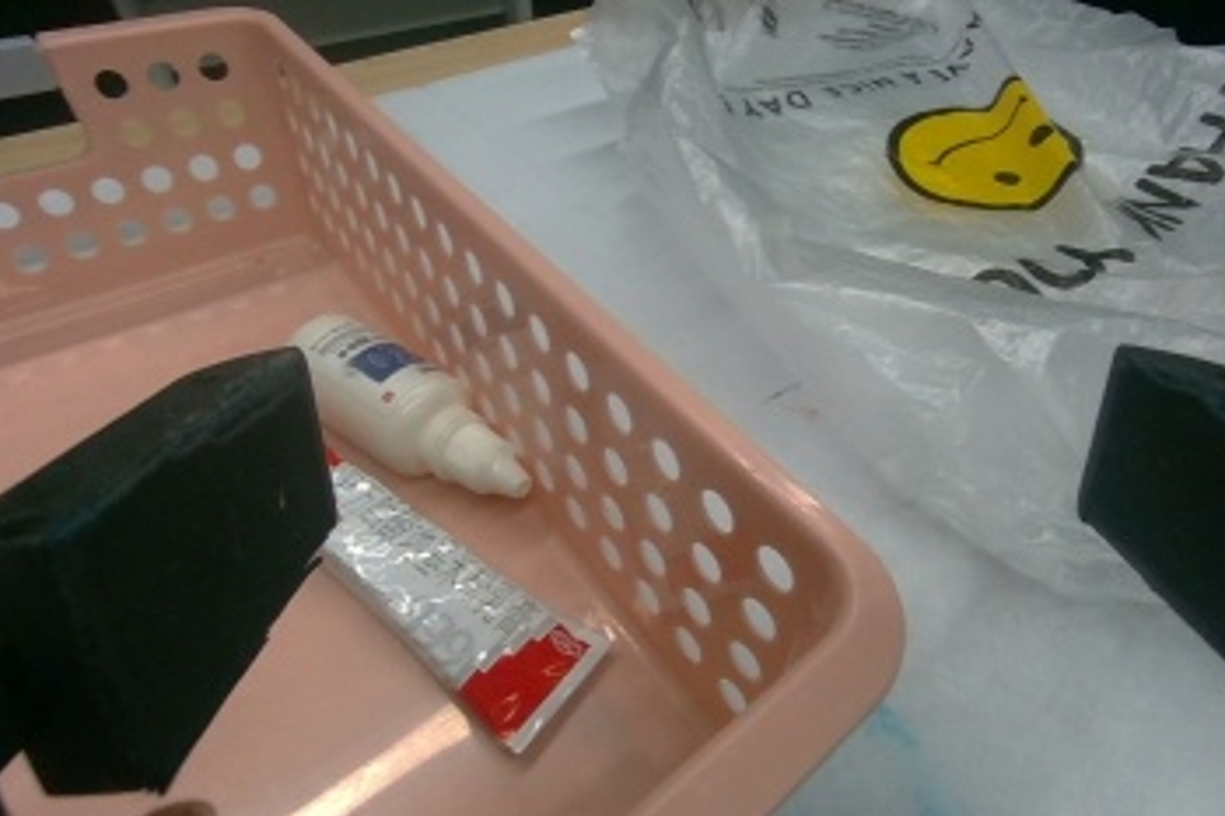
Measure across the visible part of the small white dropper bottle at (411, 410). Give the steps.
Real size ≈ 3.0 cm
Endpoints: (381, 460), (438, 368)
Apparent size = √((438 - 381)² + (460 - 368)²) = 108 px
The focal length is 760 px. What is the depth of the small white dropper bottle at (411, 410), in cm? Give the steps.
Depth = focal length × real size / apparent size = 760 × 3.0 / 108 = 21.1 cm
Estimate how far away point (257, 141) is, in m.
0.269
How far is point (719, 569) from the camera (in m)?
0.144
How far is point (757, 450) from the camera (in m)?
0.129
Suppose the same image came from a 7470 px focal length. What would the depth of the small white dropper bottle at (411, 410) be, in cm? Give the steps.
Depth = focal length × real size / apparent size = 7470 × 3.0 / 108 = 207.5 cm
